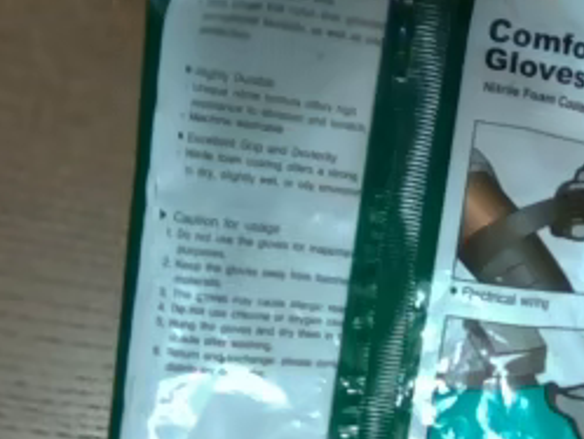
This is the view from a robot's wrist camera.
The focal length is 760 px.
**Question:** For this image, determine the depth of point (486, 203). [centimetres] No need to be exact.
**Answer:** Around 18 cm.

**Question:** How far apart, point to point, are point (134, 386) and point (538, 139) in centimetres? No need to be exact.
**Answer:** Around 11 cm.

**Question:** what is distance between point (158, 341) and point (486, 203)
[centimetres] No need to be exact.
**Answer:** Around 9 cm.

**Question:** For this image, determine the depth of point (538, 139). [centimetres] No need to be exact.
**Answer:** Around 18 cm.

